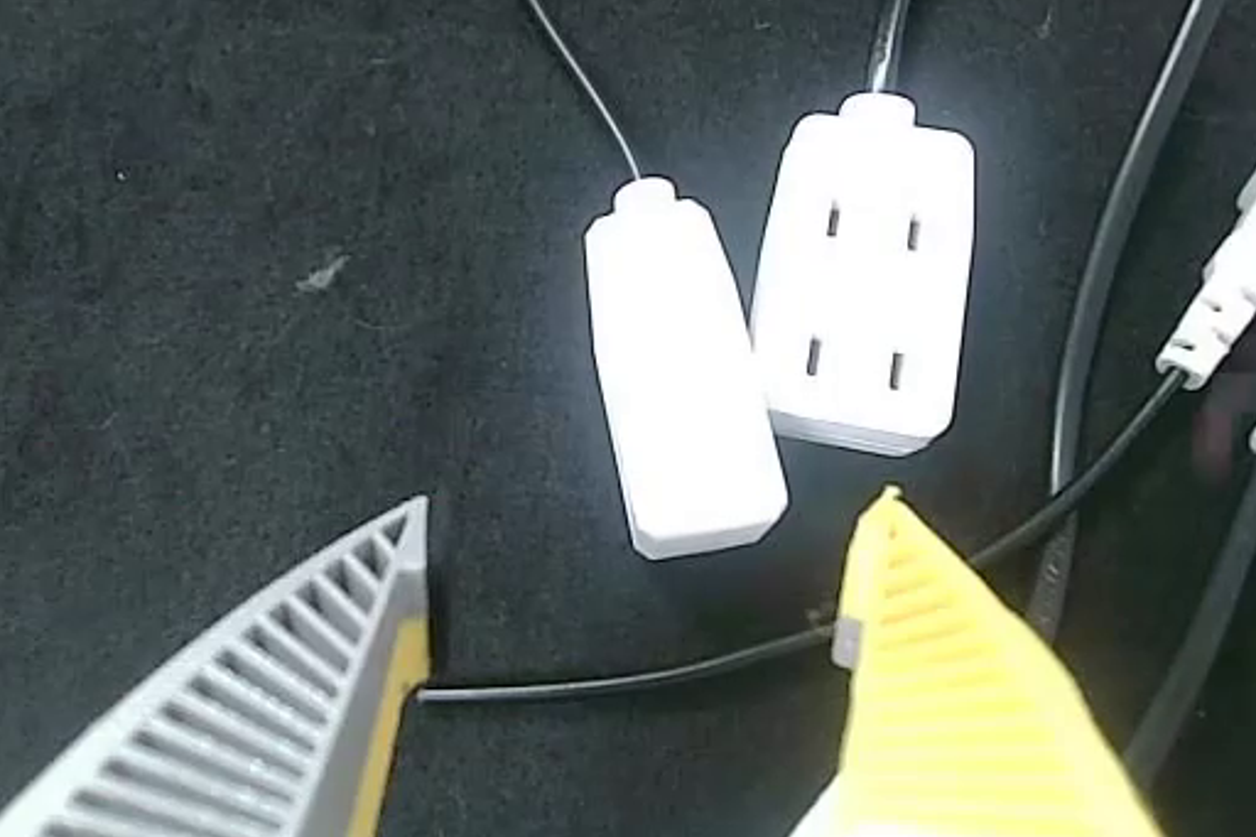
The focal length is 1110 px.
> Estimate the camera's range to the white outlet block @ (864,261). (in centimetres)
16.0 cm.
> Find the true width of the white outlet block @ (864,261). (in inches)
1.1 in.
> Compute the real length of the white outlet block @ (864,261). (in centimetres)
5.5 cm.
